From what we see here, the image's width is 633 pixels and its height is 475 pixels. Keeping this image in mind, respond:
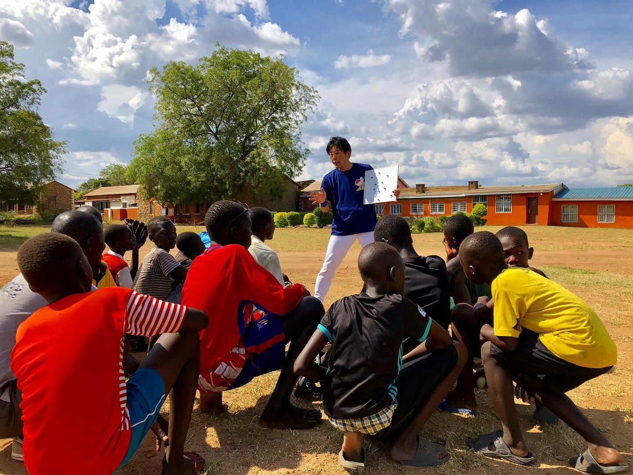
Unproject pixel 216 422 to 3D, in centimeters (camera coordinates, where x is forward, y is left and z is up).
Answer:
(313, 72, -131)

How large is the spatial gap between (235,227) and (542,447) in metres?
2.46

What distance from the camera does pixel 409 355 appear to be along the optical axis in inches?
109

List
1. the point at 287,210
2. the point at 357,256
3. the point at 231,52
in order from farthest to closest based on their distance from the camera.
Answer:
the point at 287,210 > the point at 231,52 > the point at 357,256

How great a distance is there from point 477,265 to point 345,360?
3.40 ft

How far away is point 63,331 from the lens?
5.84ft

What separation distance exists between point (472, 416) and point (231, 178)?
32700 mm

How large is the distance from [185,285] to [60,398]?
1.15 meters

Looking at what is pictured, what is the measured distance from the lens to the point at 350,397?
7.88 feet

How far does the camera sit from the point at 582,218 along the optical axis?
32.8 meters

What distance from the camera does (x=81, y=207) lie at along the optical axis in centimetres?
462

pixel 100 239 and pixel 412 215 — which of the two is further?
pixel 412 215

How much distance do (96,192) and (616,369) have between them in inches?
2714

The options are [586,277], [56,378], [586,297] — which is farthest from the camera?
[586,277]

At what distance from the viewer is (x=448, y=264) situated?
3.61 meters

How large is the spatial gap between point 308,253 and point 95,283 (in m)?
11.3

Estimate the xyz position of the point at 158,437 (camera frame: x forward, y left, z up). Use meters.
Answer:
(2.76, 0.99, -1.26)

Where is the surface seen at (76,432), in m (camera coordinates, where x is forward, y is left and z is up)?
(1.77, 0.97, -0.79)

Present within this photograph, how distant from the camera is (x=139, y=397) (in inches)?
81.0

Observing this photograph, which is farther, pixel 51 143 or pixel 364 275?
pixel 51 143

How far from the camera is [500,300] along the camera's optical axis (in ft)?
8.45

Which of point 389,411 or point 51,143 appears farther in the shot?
point 51,143

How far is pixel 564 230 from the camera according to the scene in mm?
25281
